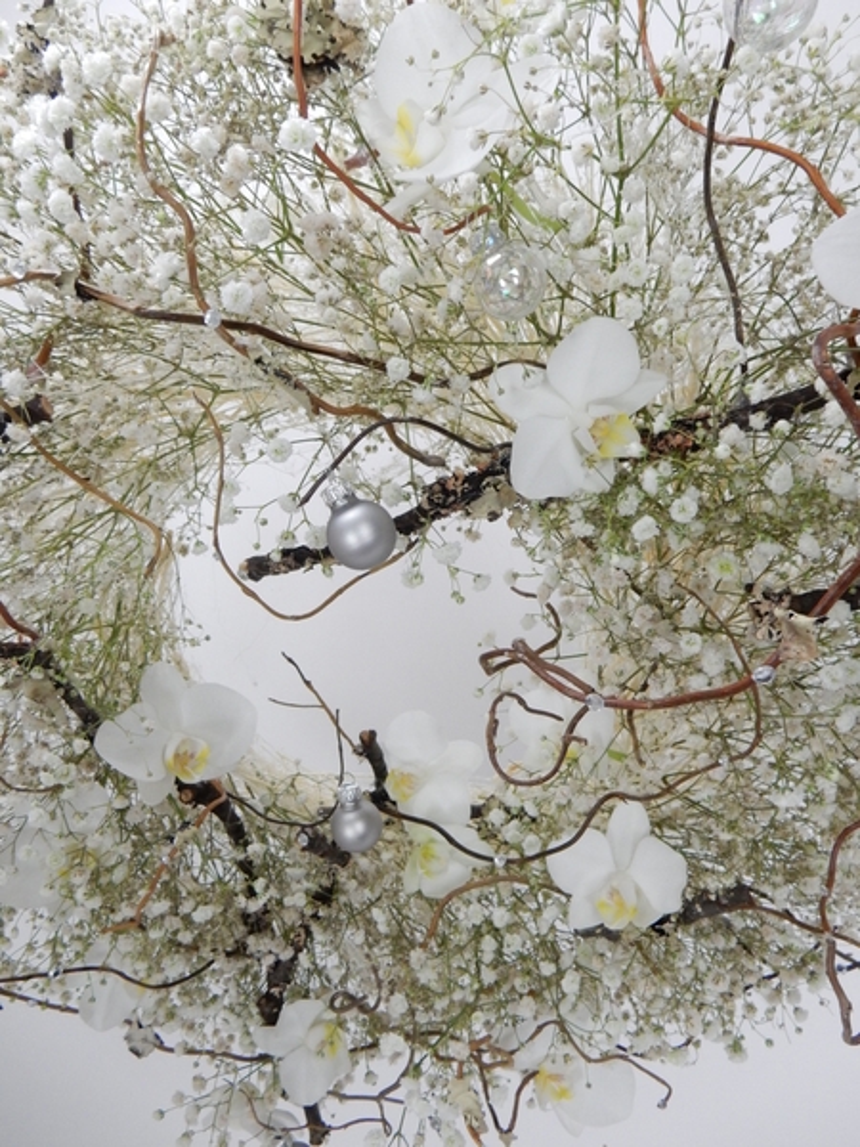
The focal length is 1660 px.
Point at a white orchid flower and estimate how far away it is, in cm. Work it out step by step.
Position in the image: (576, 411)
Edge pixels: (524, 496), (625, 327)
Size in the image = √((625 − 524)² + (496 − 327)²) = 197 px
Physical size ≈ 9.7 cm
Distance from the camera = focal length × physical size / size in the image = 1660 × 9.7 / 197 = 81.7 cm
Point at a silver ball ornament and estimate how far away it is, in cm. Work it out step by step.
Position in the image: (360, 532)
Edge pixels: (341, 499), (379, 564)
Size in the image = √((379 − 341)² + (564 − 499)²) = 75 px
Physical size ≈ 3.7 cm
Distance from the camera = focal length × physical size / size in the image = 1660 × 3.7 / 75 = 81.9 cm
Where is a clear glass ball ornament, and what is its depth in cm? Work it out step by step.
Position in the image: (509, 278)
Edge pixels: (497, 228), (518, 318)
Size in the image = √((518 − 497)² + (318 − 228)²) = 92 px
Physical size ≈ 4.4 cm
Distance from the camera = focal length × physical size / size in the image = 1660 × 4.4 / 92 = 79.4 cm
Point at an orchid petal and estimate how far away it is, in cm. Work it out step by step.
Position in the image: (595, 362)
Edge pixels: (555, 389), (633, 337)
Size in the image = √((633 − 555)² + (389 − 337)²) = 94 px
Physical size ≈ 4.6 cm
Distance from the camera = focal length × physical size / size in the image = 1660 × 4.6 / 94 = 81.2 cm
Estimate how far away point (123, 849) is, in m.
0.968
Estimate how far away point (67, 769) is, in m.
0.906
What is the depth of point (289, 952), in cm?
97.6
